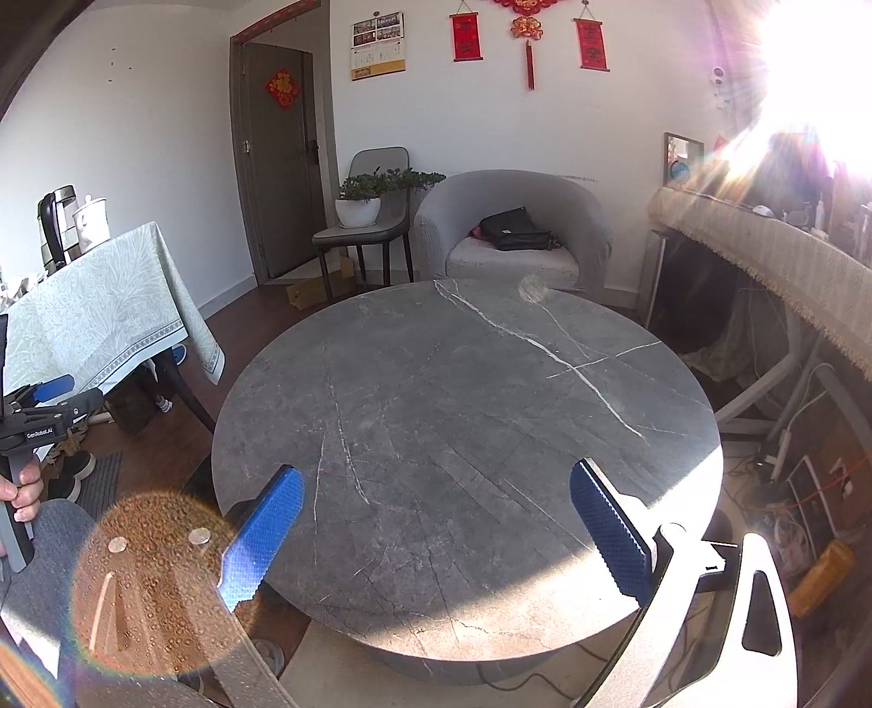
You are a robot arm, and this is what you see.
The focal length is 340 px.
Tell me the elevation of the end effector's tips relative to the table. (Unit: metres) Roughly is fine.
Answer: 0.08
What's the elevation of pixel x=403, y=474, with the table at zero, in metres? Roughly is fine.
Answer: 0.00
